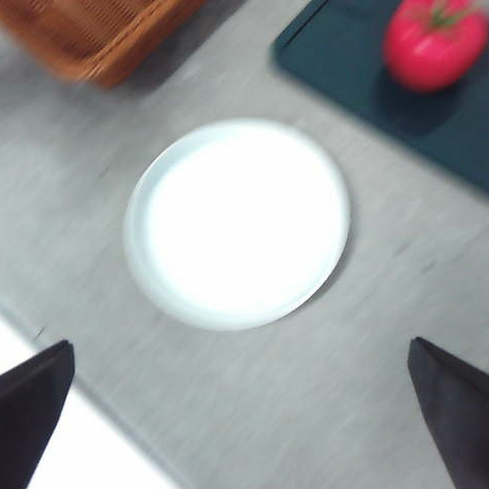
The separation between the fingertips and the tomato at x=437, y=38 measures 13.3 inches.
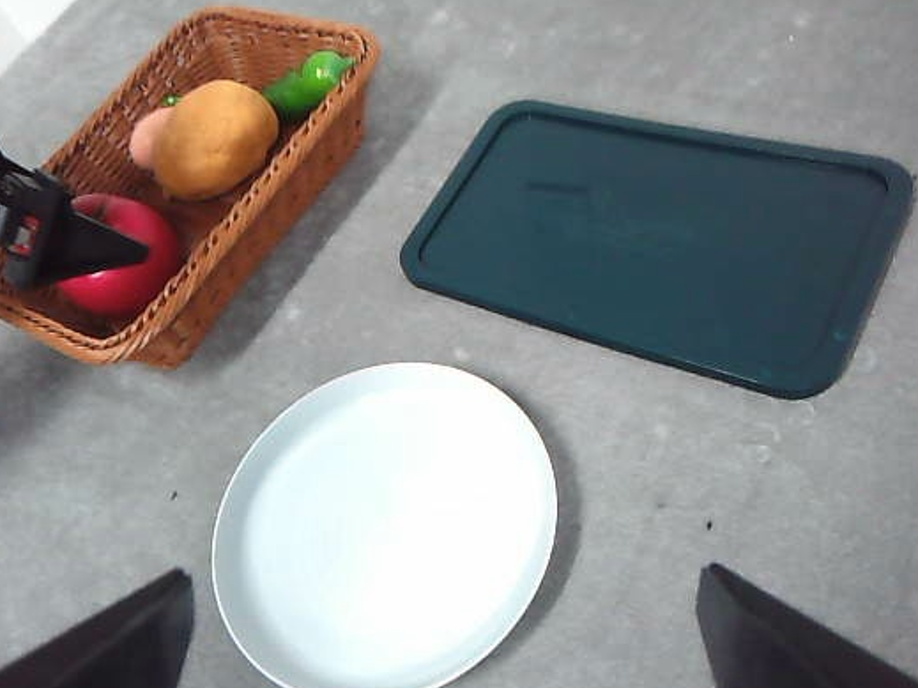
The separation between the fingertips and the white plate at x=386, y=522 measures 11.9 inches.
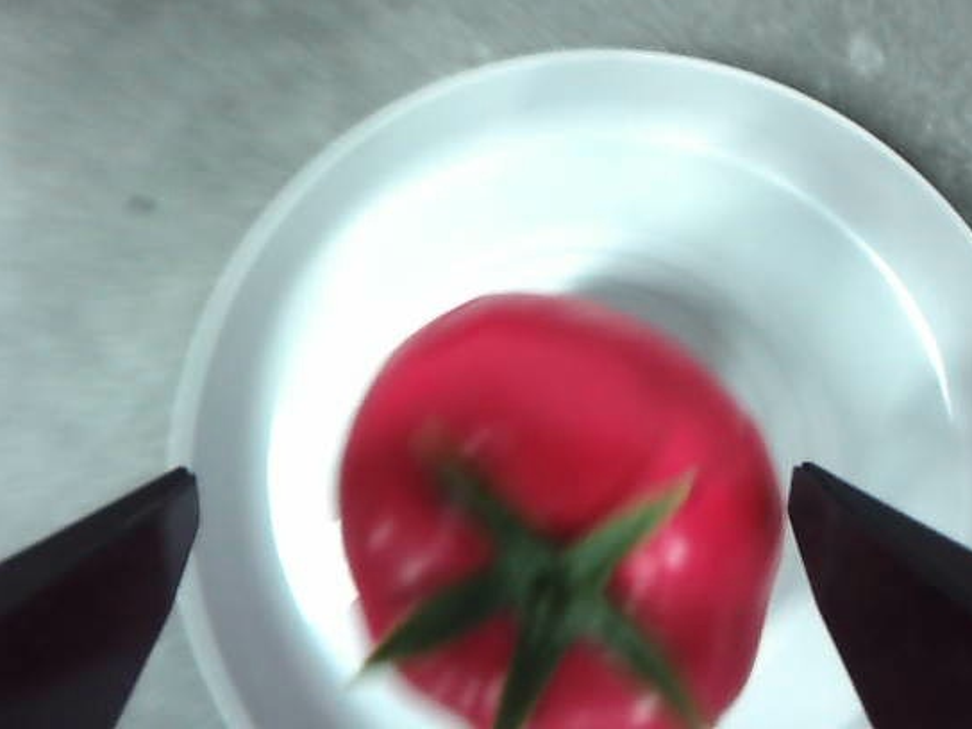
The separation between the fingertips and the tomato at x=553, y=415 measures 0.6 inches.
